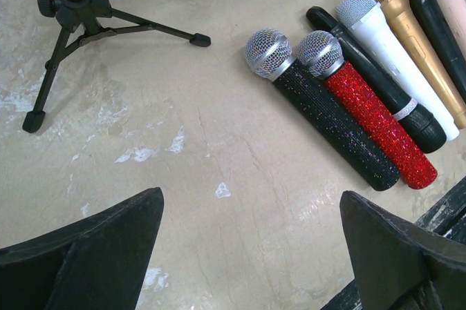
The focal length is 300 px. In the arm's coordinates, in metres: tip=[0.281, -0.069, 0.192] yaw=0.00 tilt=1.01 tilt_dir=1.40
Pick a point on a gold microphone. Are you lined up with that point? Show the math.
Gold microphone: at (407, 32)
Going straight down, the gripper lands at: (214, 192)
Offset right in the picture ≈ 0.236 m
Offset up in the picture ≈ 0.205 m
Picture right, in the arm's axes = (cos(yaw), sin(yaw)) = (cos(0.00), sin(0.00)) = (1.000, 0.000)
Picture up, in the arm's axes = (-sin(yaw), cos(yaw)) = (0.000, 1.000)
Move = offset right × picture right + offset up × picture up = 0.236 × (1.000, 0.000) + 0.205 × (0.000, 1.000) = (0.236, 0.205) m
New position = tip + move = (0.281, -0.069) + (0.236, 0.205) = (0.517, 0.136) m
Distance to move = √(0.236² + 0.205²) = 0.313 m
Lined up (within 0.02 m)? 0.313 ≥ 0.02, so no
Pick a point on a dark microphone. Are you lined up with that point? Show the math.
Dark microphone: at (273, 62)
Going straight down, the gripper lands at: (214, 192)
Offset right in the picture ≈ 0.051 m
Offset up in the picture ≈ 0.134 m
Picture right, in the arm's axes = (cos(yaw), sin(yaw)) = (cos(0.00), sin(0.00)) = (1.000, 0.000)
Picture up, in the arm's axes = (-sin(yaw), cos(yaw)) = (0.000, 1.000)
Move = offset right × picture right + offset up × picture up = 0.051 × (1.000, 0.000) + 0.134 × (0.000, 1.000) = (0.051, 0.134) m
New position = tip + move = (0.281, -0.069) + (0.051, 0.134) = (0.332, 0.065) m
Distance to move = √(0.051² + 0.134²) = 0.143 m
Lined up (within 0.02 m)? 0.143 ≥ 0.02, so no
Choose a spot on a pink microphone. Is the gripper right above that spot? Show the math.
Pink microphone: at (460, 20)
Going straight down, the gripper lands at: (214, 192)
Offset right in the picture ≈ 0.324 m
Offset up in the picture ≈ 0.236 m
Picture right, in the arm's axes = (cos(yaw), sin(yaw)) = (cos(0.00), sin(0.00)) = (1.000, 0.000)
Picture up, in the arm's axes = (-sin(yaw), cos(yaw)) = (0.000, 1.000)
Move = offset right × picture right + offset up × picture up = 0.324 × (1.000, 0.000) + 0.236 × (0.000, 1.000) = (0.324, 0.236) m
New position = tip + move = (0.281, -0.069) + (0.324, 0.236) = (0.605, 0.167) m
Distance to move = √(0.324² + 0.236²) = 0.401 m
Lined up (within 0.02 m)? 0.401 ≥ 0.02, so no
